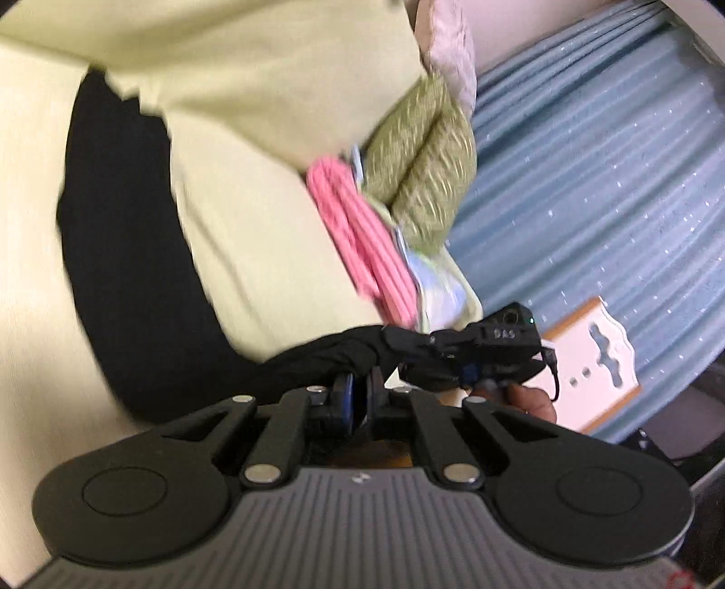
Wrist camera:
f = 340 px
Operator: Give me the depth of pixel (x=594, y=289). Report lengths in centimetres. Digits only.
Robot: 110.7
Operator: Give the pixel coordinates of any pale yellow-green sofa cushion. (Use "not visible" if it's out of view.)
Robot: (x=254, y=236)
Operator: Is the long black knit garment at (x=132, y=272) nearer to the camera than pixel (x=143, y=74), or the other way round? (Use "not visible" if it's out of view.)
Robot: long black knit garment at (x=132, y=272)
